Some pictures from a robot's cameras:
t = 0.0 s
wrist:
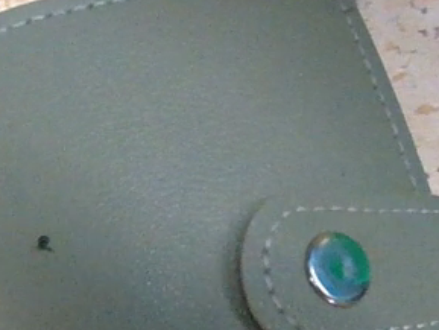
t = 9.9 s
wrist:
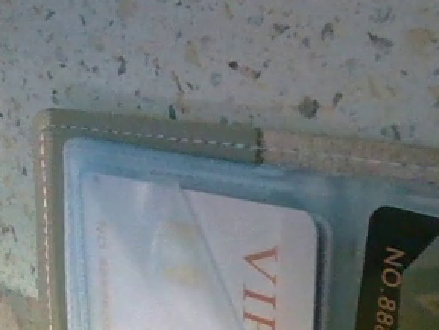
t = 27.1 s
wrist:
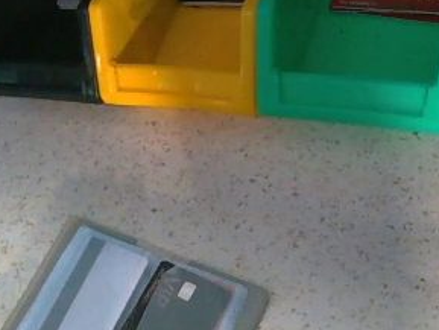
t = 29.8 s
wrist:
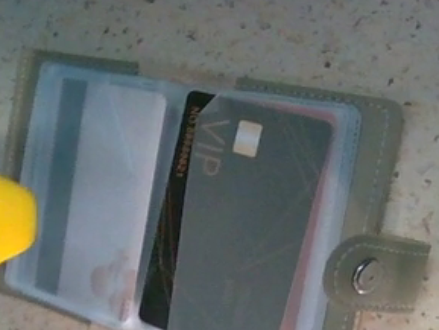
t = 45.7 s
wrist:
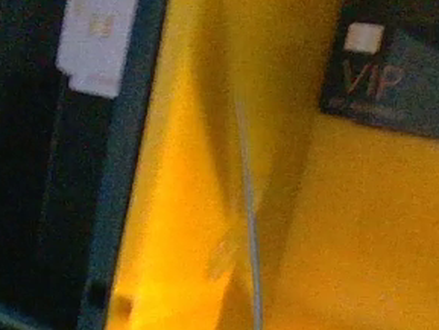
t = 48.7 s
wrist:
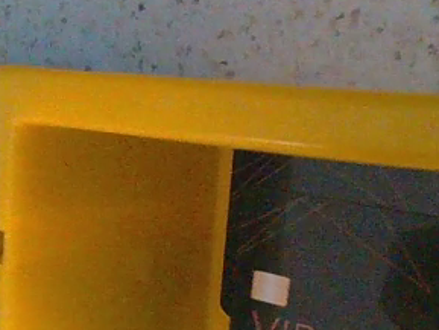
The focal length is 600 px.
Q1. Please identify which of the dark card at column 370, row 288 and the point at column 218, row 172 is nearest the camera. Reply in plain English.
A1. From the camera's viewpoint, the closer of the dark card at column 370, row 288 and the point at column 218, row 172 is the dark card at column 370, row 288.

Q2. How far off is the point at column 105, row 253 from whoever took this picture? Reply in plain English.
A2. In camera coordinates, the point at column 105, row 253 has a depth of 0.143 metres.

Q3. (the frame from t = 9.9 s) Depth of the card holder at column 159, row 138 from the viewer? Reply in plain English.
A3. Looking through the camera, the card holder at column 159, row 138 is about 0.120 metres away.

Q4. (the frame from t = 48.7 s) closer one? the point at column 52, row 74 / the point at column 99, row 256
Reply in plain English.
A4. Comparing the point at column 52, row 74 with the point at column 99, row 256, the nearer to the camera is the point at column 52, row 74.

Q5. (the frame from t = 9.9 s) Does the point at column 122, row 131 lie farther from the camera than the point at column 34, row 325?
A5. no

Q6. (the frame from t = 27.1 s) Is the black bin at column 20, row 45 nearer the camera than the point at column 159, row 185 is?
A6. no

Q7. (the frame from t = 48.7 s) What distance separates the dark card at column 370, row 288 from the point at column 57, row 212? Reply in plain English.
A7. The dark card at column 370, row 288 and the point at column 57, row 212 are 0.081 metres apart.

